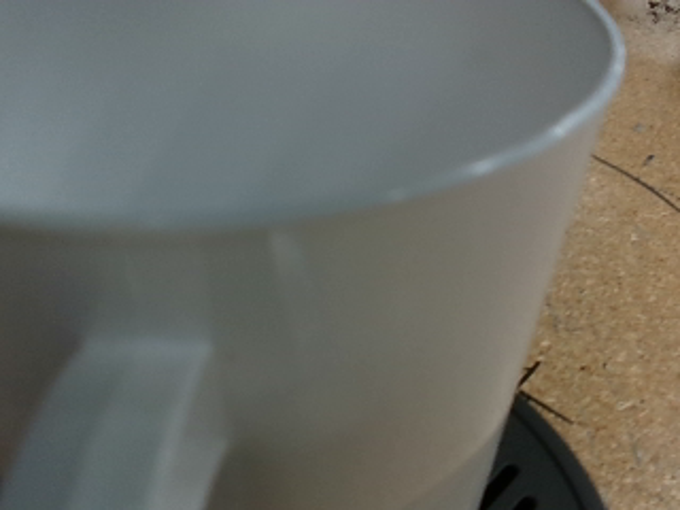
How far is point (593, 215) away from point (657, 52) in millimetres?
Approx. 195 millimetres
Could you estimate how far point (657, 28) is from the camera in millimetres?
Approx. 429 millimetres
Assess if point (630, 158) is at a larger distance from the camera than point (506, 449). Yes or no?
Yes
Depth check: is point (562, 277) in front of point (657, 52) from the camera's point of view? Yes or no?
Yes
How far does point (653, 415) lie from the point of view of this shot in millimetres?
Approx. 182 millimetres
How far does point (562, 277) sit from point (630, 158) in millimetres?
Approx. 98 millimetres
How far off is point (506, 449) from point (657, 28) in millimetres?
Approx. 386 millimetres
